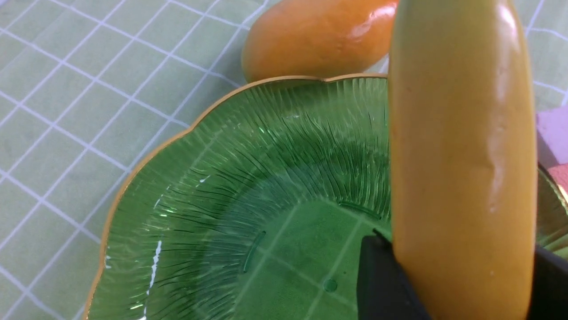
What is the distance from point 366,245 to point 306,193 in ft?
0.417

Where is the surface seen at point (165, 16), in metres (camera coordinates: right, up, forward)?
(-0.103, 0.125, 0.339)

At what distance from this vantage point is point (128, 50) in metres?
0.325

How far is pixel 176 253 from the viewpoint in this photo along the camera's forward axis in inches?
8.68

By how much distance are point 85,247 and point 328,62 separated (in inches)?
7.43

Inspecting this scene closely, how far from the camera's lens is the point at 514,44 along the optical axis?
0.083 meters

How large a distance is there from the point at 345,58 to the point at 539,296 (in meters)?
0.181

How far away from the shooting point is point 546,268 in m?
0.095

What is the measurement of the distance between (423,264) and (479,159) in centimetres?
2.5

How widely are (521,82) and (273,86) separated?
0.527 feet

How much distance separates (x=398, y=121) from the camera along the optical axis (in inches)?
3.65

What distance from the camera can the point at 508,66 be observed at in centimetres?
8.2

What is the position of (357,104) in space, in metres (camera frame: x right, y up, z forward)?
(0.040, 0.034, 0.229)

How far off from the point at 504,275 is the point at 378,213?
0.460 feet

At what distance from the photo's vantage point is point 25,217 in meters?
0.263

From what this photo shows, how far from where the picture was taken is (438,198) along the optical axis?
85 millimetres

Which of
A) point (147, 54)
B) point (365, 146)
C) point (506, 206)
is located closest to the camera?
point (506, 206)

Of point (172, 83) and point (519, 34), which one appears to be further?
point (172, 83)

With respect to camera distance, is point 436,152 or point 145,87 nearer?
point 436,152

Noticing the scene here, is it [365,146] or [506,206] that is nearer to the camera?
[506,206]

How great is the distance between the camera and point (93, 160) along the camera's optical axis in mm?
277

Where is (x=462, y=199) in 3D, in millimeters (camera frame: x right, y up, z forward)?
(36, -7, 83)

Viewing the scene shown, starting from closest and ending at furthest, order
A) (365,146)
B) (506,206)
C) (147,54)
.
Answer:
(506,206), (365,146), (147,54)
